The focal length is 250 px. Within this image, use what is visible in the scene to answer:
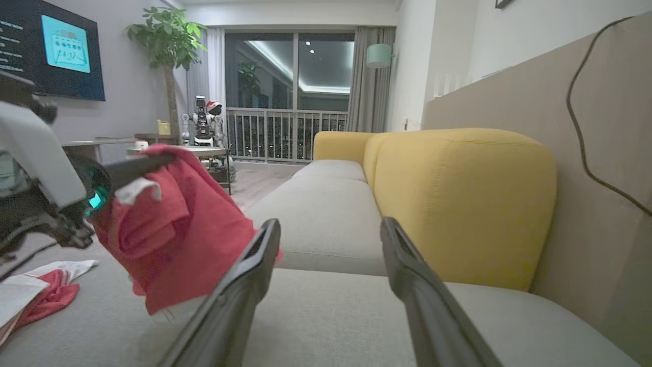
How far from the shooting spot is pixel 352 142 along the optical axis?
2.868m

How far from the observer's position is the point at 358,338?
1.095ft

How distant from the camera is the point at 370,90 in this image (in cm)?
359.0

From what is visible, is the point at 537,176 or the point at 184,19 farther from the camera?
the point at 184,19

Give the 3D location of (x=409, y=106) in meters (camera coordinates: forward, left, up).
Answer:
(2.216, -0.735, 0.869)

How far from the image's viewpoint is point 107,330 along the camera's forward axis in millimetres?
325

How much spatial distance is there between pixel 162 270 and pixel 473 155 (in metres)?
0.596

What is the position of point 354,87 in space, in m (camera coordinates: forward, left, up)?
(3.609, -0.405, 1.678)

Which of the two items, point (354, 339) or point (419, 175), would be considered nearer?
point (354, 339)

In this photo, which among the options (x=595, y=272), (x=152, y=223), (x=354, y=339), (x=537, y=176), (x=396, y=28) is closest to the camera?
(x=152, y=223)

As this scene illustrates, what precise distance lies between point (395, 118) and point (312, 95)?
1631 mm

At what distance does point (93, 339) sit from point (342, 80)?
4118 mm

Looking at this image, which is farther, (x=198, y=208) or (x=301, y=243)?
(x=301, y=243)

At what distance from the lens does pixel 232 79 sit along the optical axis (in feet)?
13.040

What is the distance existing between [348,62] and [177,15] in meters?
2.304

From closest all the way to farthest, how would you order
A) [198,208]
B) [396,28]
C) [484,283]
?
1. [198,208]
2. [484,283]
3. [396,28]

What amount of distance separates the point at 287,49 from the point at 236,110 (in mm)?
1235

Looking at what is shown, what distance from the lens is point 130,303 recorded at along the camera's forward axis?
0.382 meters

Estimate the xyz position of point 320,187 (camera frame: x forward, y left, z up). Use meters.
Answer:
(1.297, 0.034, 0.088)

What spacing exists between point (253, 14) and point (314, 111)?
1.517 m

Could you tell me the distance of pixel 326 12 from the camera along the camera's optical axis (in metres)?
3.308

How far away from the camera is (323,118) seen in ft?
12.951

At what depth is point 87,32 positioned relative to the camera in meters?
2.146
